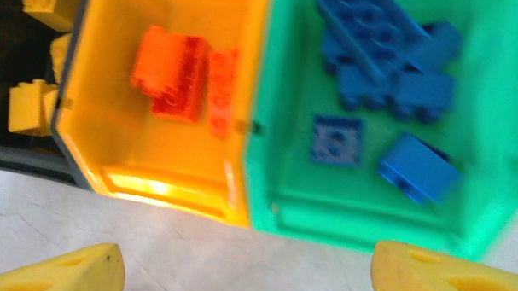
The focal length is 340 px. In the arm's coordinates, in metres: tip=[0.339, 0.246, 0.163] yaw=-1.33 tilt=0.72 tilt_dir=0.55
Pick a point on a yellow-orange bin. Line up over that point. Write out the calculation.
Yellow-orange bin: at (168, 188)
Going straight down, the gripper lands at: (295, 231)
Gap right in the image ~ -0.081 m
Gap up in the image ~ 0.028 m
Image right, in the arm's axes = (cos(yaw), sin(yaw)) = (cos(-1.33), sin(-1.33)) = (0.238, -0.971)
Image up, in the arm's axes = (-sin(yaw), cos(yaw)) = (0.971, 0.238)
Move = gap right * image right + gap up * image up = -0.081 * (0.238, -0.971) + 0.028 * (0.971, 0.238) = (0.008, 0.085) m
Target = tip + move = (0.339, 0.246) + (0.008, 0.085) = (0.347, 0.331) m
Distance to move = sqrt(0.008**2 + 0.085**2) = 0.085 m
Lined up before the move (within 0.02 m)? 0.085 >= 0.02, so no
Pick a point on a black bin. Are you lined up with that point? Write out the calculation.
Black bin: at (23, 160)
Going straight down, the gripper lands at: (295, 231)
Gap right in the image ~ -0.213 m
Gap up in the image ~ 0.053 m
Image right, in the arm's axes = (cos(yaw), sin(yaw)) = (cos(-1.33), sin(-1.33)) = (0.238, -0.971)
Image up, in the arm's axes = (-sin(yaw), cos(yaw)) = (0.971, 0.238)
Move = gap right * image right + gap up * image up = -0.213 * (0.238, -0.971) + 0.053 * (0.971, 0.238) = (0.001, 0.219) m
Target = tip + move = (0.339, 0.246) + (0.001, 0.219) = (0.340, 0.465) m
Distance to move = sqrt(0.001**2 + 0.219**2) = 0.219 m
Lined up (within 0.02 m)? 0.219 >= 0.02, so no
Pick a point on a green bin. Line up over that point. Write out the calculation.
Green bin: at (356, 222)
Going straight down, the gripper lands at: (295, 231)
Gap right in the image ~ 0.034 m
Gap up in the image ~ 0.006 m
Image right, in the arm's axes = (cos(yaw), sin(yaw)) = (cos(-1.33), sin(-1.33)) = (0.238, -0.971)
Image up, in the arm's axes = (-sin(yaw), cos(yaw)) = (0.971, 0.238)
Move = gap right * image right + gap up * image up = 0.034 * (0.238, -0.971) + 0.006 * (0.971, 0.238) = (0.014, -0.032) m
Target = tip + move = (0.339, 0.246) + (0.014, -0.032) = (0.353, 0.214) m
Distance to move = sqrt(0.014**2 + (-0.032)**2) = 0.035 m
Lined up before the move (within 0.02 m)? 0.035 >= 0.02, so no
